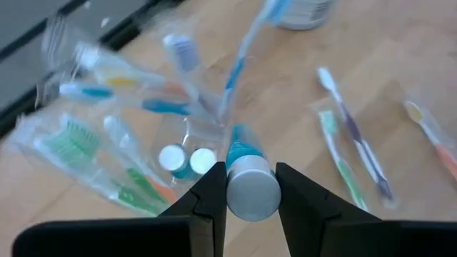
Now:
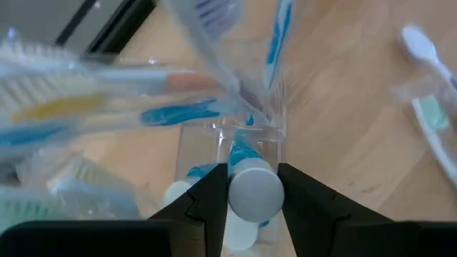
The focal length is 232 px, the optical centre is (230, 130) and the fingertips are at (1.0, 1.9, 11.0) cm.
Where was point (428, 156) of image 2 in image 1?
[326, 149]
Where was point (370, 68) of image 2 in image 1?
[298, 89]
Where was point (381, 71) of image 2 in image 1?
[304, 92]
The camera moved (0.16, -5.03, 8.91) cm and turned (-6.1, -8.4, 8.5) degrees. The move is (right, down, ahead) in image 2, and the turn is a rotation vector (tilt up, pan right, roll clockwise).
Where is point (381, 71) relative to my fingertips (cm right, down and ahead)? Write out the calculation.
In image 1: (304, 92)
Lens distortion: small
Corrected for the turn = (304, 92) rotated by (6.1, 8.4, -8.5) degrees = (337, 49)
Shift in x = 337 - 381 = -44 px
Pixels from centre = 337 - 230 = 107 px
Depth = (focal length × move right - pixels from centre × move ahead) / shift = (232 × 0.16 - 107 × 8.91) / (-44) = (37.12 - 953.37) / (-44) = -916.25 / (-44) = 20.8 cm
Right of the camera ≈ 13.7 cm
Down from the camera ≈ -5.4 cm
From the fingertips = (right, down, depth) - fingertips = (13.7, -5.4, 20.8) - (1.0, 1.9, 11.0) = (12.7, -7.3, 9.8) cm
Is that point where the fingertips would close? no
